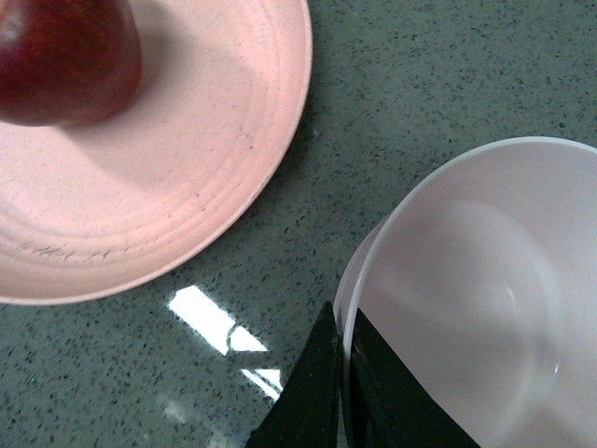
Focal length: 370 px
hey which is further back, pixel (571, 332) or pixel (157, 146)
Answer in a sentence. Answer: Out of pixel (571, 332) and pixel (157, 146), the one further from the camera is pixel (157, 146).
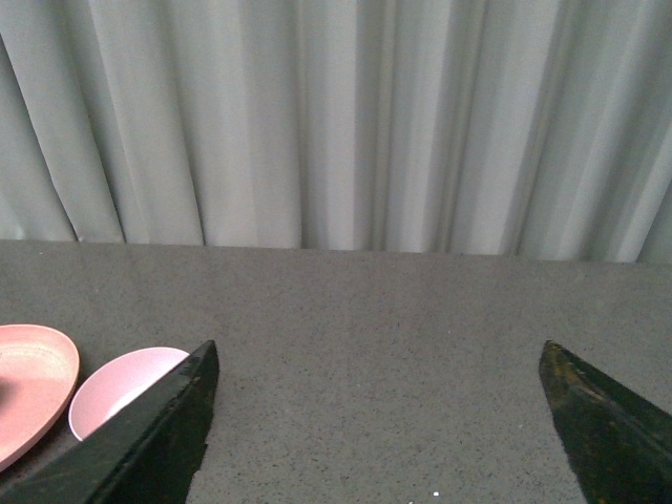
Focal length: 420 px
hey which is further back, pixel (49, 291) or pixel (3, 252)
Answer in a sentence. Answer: Out of pixel (49, 291) and pixel (3, 252), the one further from the camera is pixel (3, 252).
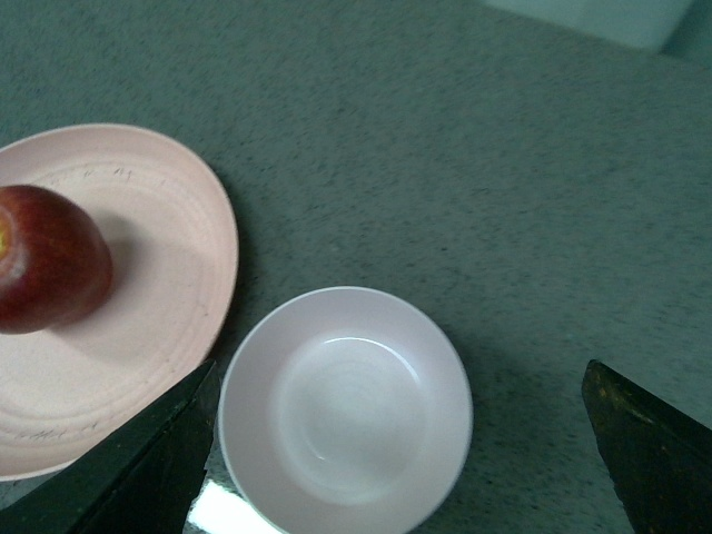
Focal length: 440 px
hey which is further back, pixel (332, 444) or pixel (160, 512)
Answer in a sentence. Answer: Out of pixel (332, 444) and pixel (160, 512), the one further from the camera is pixel (332, 444).
